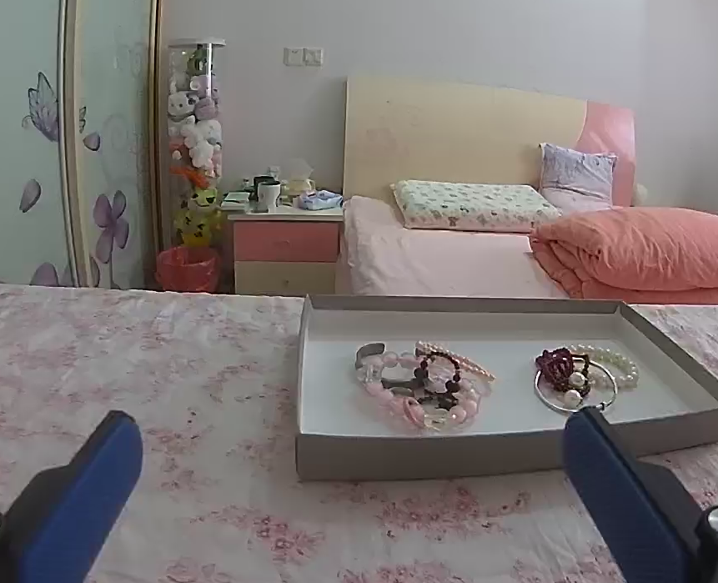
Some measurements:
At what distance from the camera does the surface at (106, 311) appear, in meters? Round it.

0.48 m

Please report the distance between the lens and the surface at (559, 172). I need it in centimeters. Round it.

220 cm

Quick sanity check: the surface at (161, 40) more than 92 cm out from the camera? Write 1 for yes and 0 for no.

1

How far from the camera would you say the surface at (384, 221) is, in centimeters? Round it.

200 cm

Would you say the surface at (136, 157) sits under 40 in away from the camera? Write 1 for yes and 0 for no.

0

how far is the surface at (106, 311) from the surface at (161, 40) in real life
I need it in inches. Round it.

81 in

